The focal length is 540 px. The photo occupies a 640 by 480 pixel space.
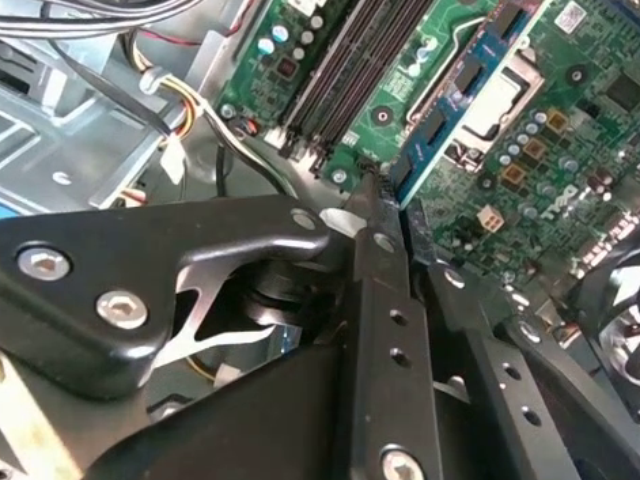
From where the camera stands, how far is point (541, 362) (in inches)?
4.29

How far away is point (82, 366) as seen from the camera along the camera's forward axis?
71 mm

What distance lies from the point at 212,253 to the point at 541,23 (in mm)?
246

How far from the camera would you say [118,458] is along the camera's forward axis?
6.1 centimetres

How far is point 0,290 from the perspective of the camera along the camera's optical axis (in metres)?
0.07

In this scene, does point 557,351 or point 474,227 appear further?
point 474,227

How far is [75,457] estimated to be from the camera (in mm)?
66

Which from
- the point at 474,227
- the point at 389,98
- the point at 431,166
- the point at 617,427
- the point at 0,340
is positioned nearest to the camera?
the point at 0,340

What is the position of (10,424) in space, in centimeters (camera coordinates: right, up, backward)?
(-4.3, -2.6, -7.6)

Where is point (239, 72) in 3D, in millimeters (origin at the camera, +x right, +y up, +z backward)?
(-42, 88, -288)

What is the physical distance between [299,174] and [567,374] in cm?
23.7

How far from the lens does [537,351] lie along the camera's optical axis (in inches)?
4.38

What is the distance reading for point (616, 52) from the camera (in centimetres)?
27.5

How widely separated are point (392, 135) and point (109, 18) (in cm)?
15.4

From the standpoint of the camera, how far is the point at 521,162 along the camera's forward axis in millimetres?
307

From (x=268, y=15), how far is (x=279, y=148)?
0.233 ft

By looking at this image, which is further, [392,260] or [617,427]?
[392,260]
